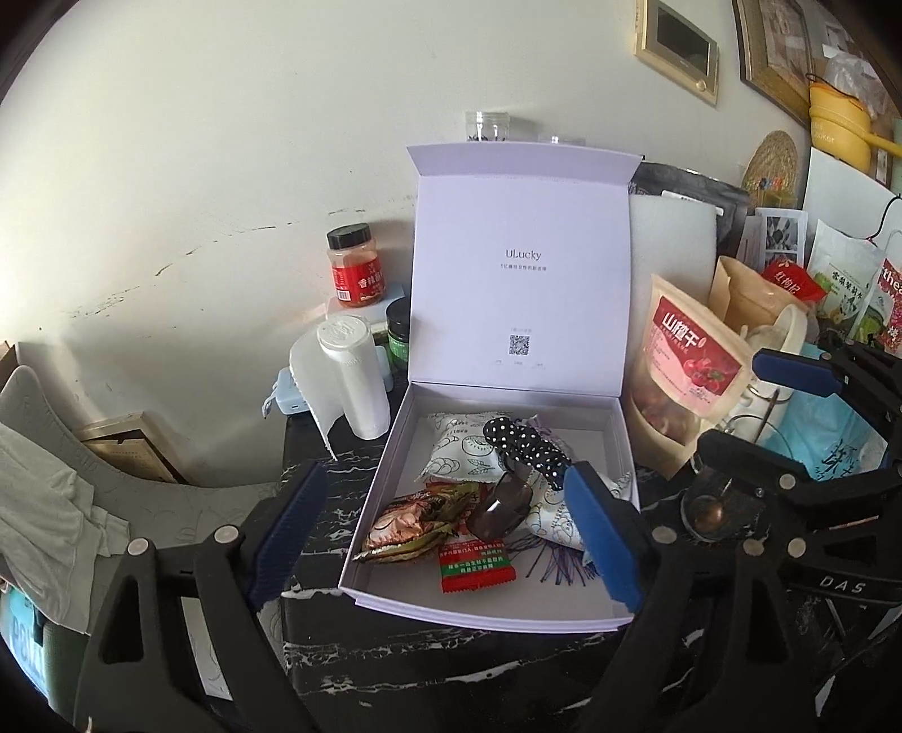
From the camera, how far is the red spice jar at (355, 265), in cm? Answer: 44.2 cm from the camera.
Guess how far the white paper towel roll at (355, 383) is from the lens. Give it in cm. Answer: The camera is 33.1 cm from the white paper towel roll at (355, 383).
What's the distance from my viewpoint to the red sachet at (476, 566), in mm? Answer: It's 243 mm away.
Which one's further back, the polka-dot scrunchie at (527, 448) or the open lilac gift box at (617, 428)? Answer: The more distant is the open lilac gift box.
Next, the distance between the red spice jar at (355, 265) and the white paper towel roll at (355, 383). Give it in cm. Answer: My estimate is 19.1 cm.
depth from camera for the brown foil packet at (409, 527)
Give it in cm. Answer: Approximately 24.0 cm.
